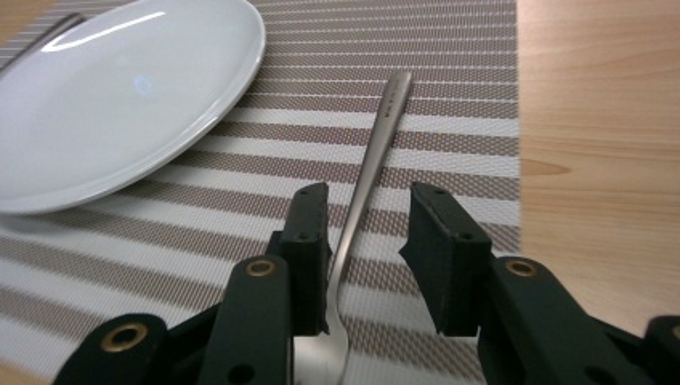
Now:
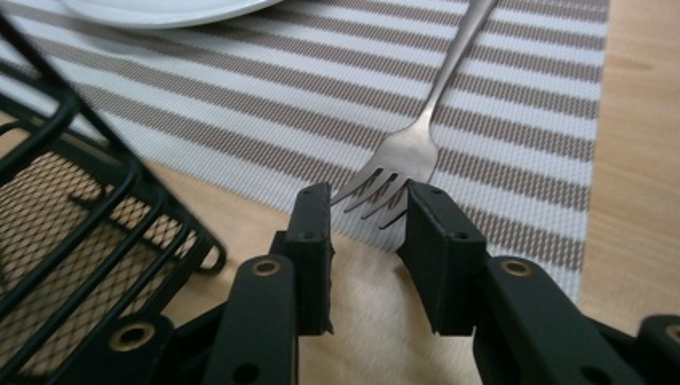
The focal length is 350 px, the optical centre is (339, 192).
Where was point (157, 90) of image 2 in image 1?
[61, 278]
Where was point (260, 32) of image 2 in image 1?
[168, 184]
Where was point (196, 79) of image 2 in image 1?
[101, 257]
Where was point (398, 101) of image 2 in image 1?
hidden
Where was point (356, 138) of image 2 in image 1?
hidden
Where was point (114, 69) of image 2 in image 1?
[17, 256]
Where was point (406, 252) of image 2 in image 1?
on the gripper
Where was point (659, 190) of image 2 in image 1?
hidden
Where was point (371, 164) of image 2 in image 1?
hidden
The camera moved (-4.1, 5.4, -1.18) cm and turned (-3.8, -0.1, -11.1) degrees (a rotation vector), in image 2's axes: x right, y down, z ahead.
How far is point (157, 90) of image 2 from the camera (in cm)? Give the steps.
Match in image 1: (61, 278)
Lens distortion: small
With the camera's turn undone = (61, 278) rotated by (3.8, 0.1, 11.1) degrees = (55, 200)
Parallax in y = 200 - 90 = 110 px
Pixels from centre = 200 - 192 = 8 px
Depth = (focal length * move down - pixels from centre * move ahead) / parallax = (350 * 5.4 - 8 * (-1.18)) / 110 = (1890 - (-9.44)) / 110 = 1899.44 / 110 = 17.3 cm
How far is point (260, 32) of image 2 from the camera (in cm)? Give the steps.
Match in image 1: (168, 184)
Lens distortion: small
With the camera's turn undone = (168, 184) rotated by (3.8, 0.1, 11.1) degrees = (175, 128)
Parallax in y = 128 - 32 = 96 px
Pixels from centre = 128 - 192 = -64 px
Depth = (focal length * move down - pixels from centre * move ahead) / parallax = (350 * 5.4 - (-64) * (-1.18)) / 96 = (1890 - 75.52) / 96 = 1814.48 / 96 = 18.9 cm
